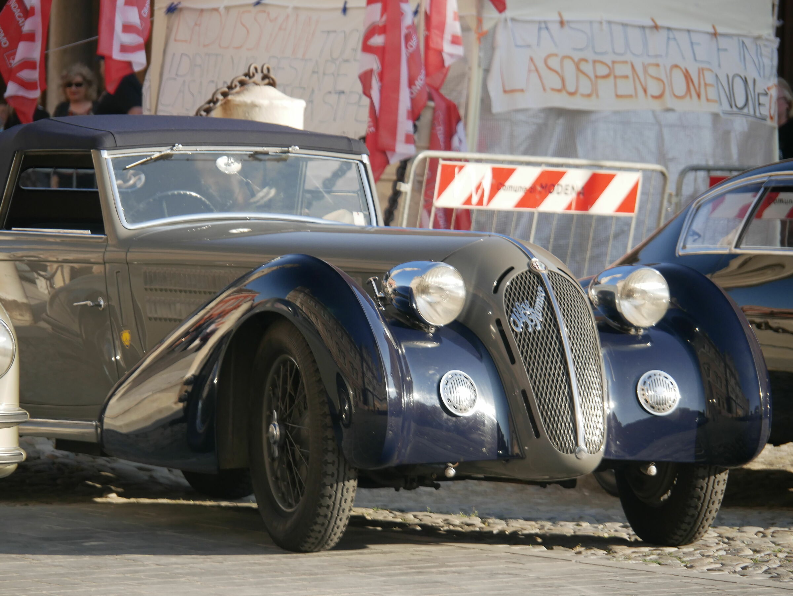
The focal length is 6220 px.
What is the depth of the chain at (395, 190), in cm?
3040.0
